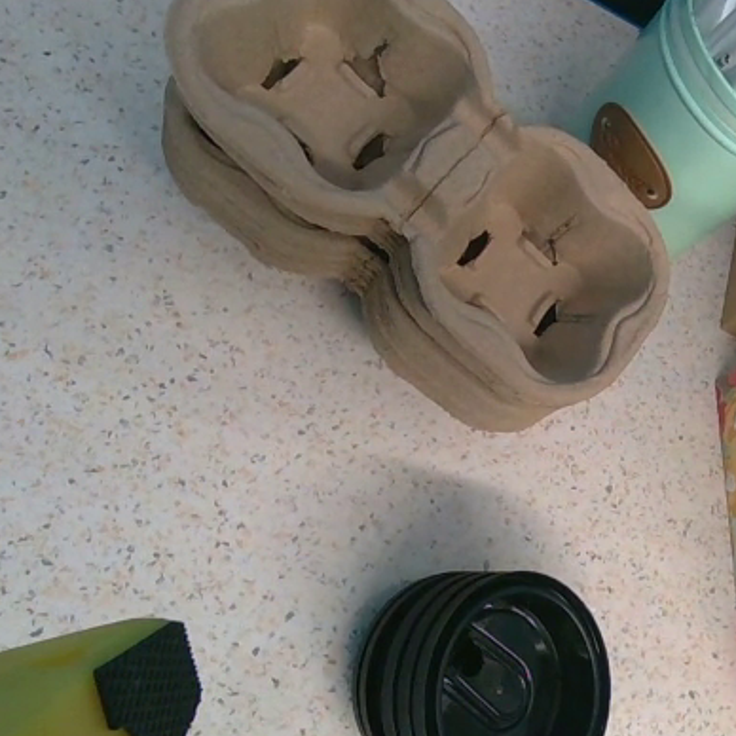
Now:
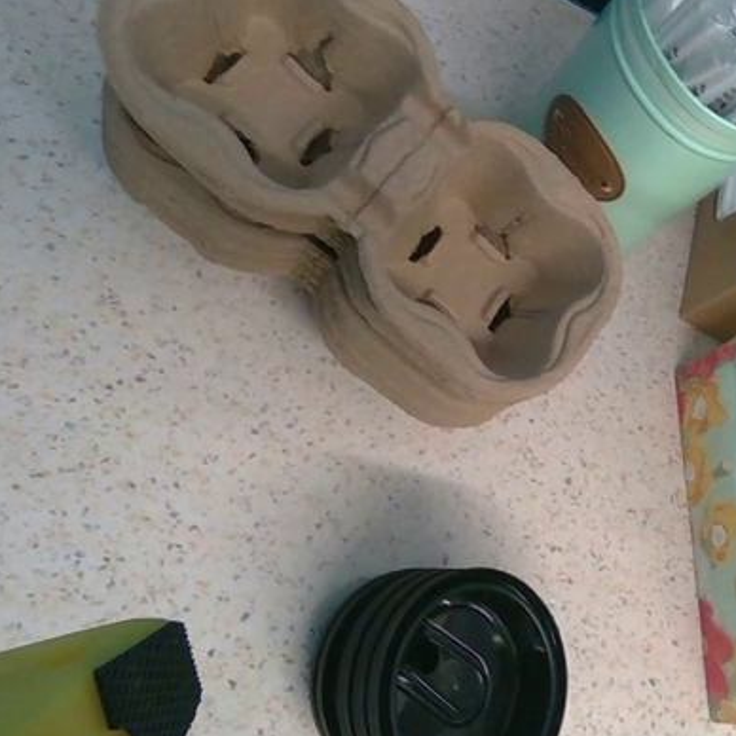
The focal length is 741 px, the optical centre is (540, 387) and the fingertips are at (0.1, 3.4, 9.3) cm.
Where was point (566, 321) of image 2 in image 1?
[613, 326]
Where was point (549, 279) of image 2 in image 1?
[595, 285]
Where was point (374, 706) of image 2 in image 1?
[420, 708]
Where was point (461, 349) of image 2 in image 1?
[510, 352]
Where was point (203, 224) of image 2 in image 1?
[258, 226]
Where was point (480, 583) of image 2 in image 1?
[525, 587]
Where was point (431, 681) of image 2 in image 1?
[475, 685]
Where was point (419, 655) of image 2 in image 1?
[463, 657]
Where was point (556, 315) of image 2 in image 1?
[604, 320]
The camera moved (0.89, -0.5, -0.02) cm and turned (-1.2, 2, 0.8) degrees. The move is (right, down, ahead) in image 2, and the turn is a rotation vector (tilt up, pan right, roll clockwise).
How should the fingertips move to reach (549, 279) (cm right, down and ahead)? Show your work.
In image 1: (595, 285)
Lens distortion: small
With the camera's turn undone = (595, 285) rotated by (1.2, -2, -0.8) degrees = (568, 269)
Parallax in x = 568 − 549 = 19 px
Pixels from centre = 568 − 540 = 28 px
Depth = (focal length × move right − pixels from centre × move ahead) / parallax = (741 × 0.89 − 28 × (-0.02)) / 19 = (659.49 − (-0.56)) / 19 = 660.05 / 19 = 34.7 cm
Right of the camera = (x − centre x) × depth / focal length = (549 − 540) × 34.7 / 741 = 0.4 cm
Down from the camera = (y − centre y) × depth / focal length = (279 − 387) × 34.7 / 741 = -5.1 cm
From the fingertips = (right, down, depth) − fingertips = (0.4, -5.1, 34.7) − (0.1, 3.4, 9.3) = (0.3, -8.5, 25.4) cm
Would the fingertips close on that exact spot? no
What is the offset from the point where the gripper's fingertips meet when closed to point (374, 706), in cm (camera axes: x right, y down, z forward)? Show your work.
In image 1: (420, 708)
Lens distortion: small
With the camera's turn undone = (420, 708) rotated by (1.2, -2, -0.8) degrees = (399, 693)
Parallax in x = 399 − 374 = 25 px
Pixels from centre = 399 − 540 = -141 px
Depth = (focal length × move right − pixels from centre × move ahead) / parallax = (741 × 0.89 − (-141) × (-0.02)) / 25 = (659.49 − 2.82) / 25 = 656.67 / 25 = 26.3 cm
Right of the camera = (x − centre x) × depth / focal length = (374 − 540) × 26.3 / 741 = -5.9 cm
Down from the camera = (y − centre y) × depth / focal length = (706 − 387) × 26.3 / 741 = 11.3 cm
From the fingertips = (right, down, depth) − fingertips = (-5.9, 11.3, 26.3) − (0.1, 3.4, 9.3) = (-6.0, 7.9, 17.0) cm
Would the fingertips close on that exact spot? no
